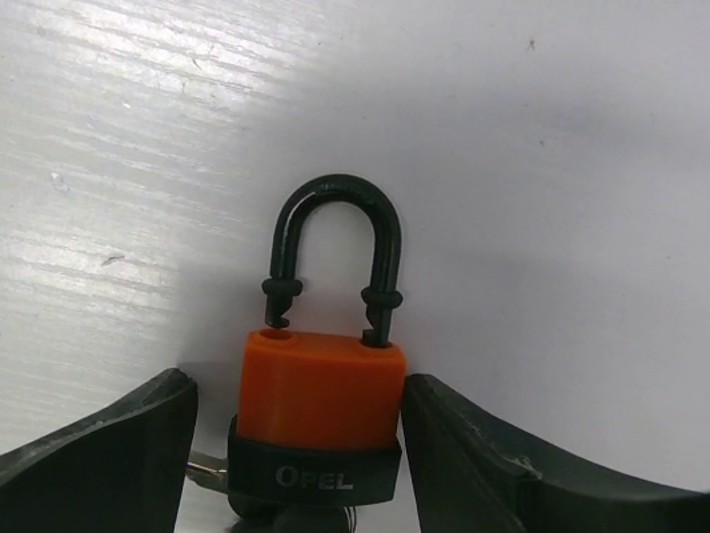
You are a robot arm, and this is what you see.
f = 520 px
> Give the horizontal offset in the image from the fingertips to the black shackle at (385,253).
2.3 centimetres right
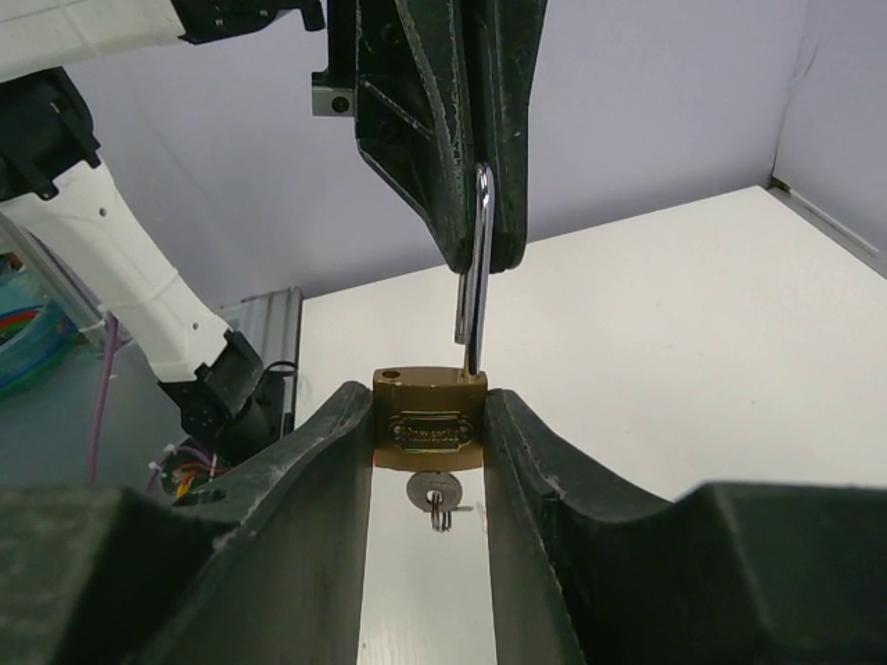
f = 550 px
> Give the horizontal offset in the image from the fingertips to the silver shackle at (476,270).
1.2 centimetres right
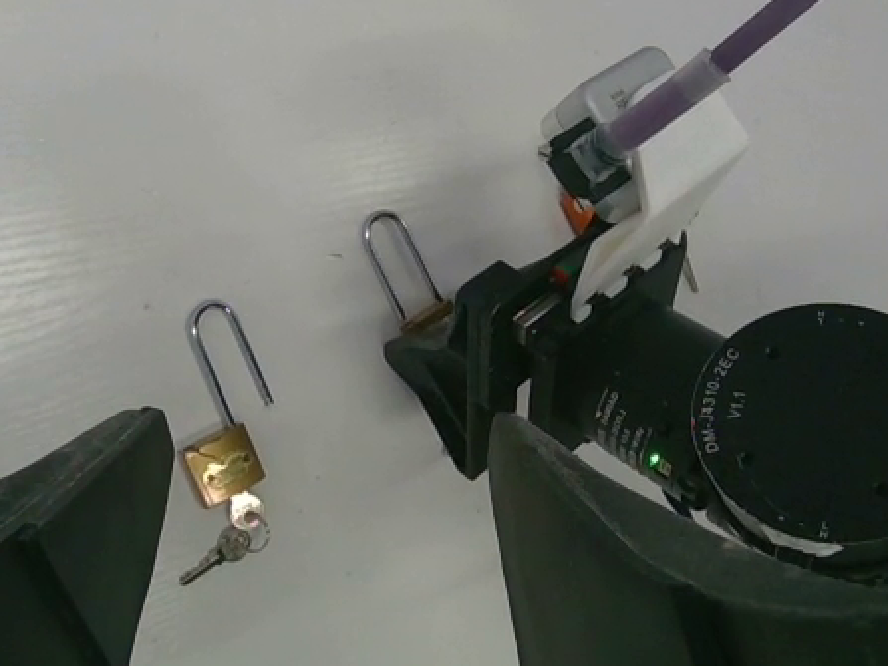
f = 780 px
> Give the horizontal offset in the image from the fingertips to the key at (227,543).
4.9 centimetres left
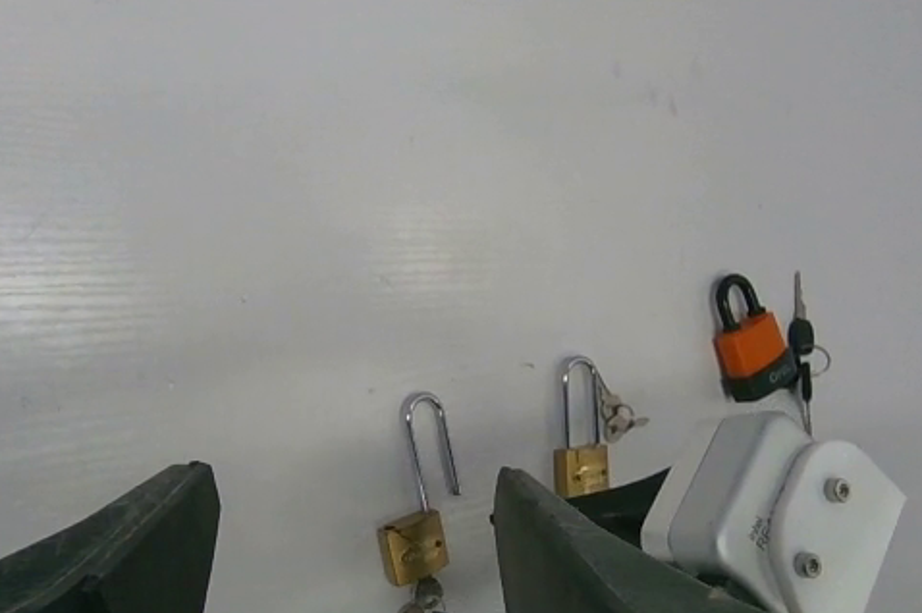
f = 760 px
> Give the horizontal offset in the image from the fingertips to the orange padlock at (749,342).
21.9 centimetres right
